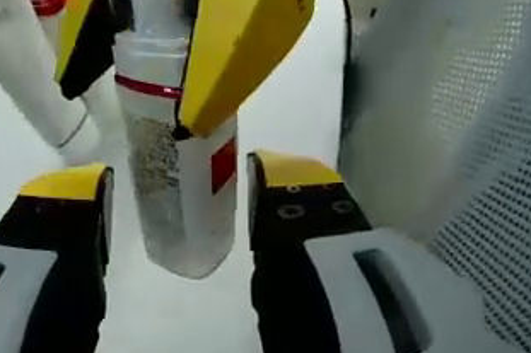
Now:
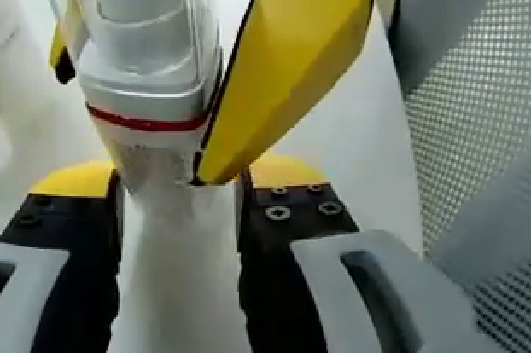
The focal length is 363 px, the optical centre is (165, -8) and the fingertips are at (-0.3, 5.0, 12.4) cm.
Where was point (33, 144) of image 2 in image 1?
[111, 134]
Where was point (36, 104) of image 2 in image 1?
[113, 108]
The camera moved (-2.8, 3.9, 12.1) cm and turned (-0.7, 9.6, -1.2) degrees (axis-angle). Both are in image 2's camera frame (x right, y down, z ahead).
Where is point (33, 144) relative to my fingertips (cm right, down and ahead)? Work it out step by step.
Match in image 1: (111, 134)
Lens distortion: too large to triangulate
Estimated depth: about 15.9 cm
Right of the camera: about -6.5 cm
Down from the camera: about 7.4 cm
Offset = (right, down, depth) - fingertips = (-6.5, 7.4, 15.9) - (-0.3, 5.0, 12.4) = (-6.2, 2.4, 3.5) cm
Would the fingertips close on that exact spot? no
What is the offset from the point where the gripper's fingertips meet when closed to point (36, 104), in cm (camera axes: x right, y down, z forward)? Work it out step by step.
Match in image 1: (113, 108)
Lens distortion: too large to triangulate
Estimated depth: about 17.0 cm
Right of the camera: about -6.6 cm
Down from the camera: about 5.7 cm
Offset = (right, down, depth) - fingertips = (-6.6, 5.7, 17.0) - (-0.3, 5.0, 12.4) = (-6.3, 0.7, 4.6) cm
Would the fingertips close on that exact spot? no
